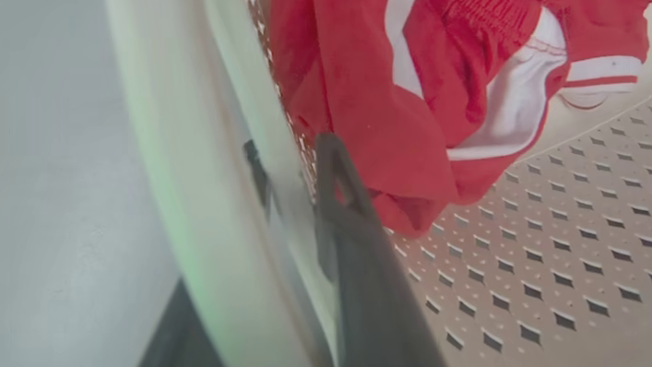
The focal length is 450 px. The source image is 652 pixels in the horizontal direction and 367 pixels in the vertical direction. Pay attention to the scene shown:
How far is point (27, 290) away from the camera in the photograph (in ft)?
1.42

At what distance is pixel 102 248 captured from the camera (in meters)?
0.43

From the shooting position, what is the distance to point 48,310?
444mm

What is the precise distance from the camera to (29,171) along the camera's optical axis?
1.273 ft

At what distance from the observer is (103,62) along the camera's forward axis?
1.195ft

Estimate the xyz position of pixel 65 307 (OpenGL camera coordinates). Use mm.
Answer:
(-253, -121, -443)

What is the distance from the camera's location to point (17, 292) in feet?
1.42

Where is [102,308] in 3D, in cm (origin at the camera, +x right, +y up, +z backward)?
(-21.3, -11.9, -44.0)

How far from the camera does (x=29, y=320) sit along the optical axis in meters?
0.44

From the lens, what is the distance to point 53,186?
397 mm

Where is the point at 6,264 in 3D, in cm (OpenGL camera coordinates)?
(-30.0, -7.7, -42.0)

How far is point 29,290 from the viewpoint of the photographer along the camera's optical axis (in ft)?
1.42
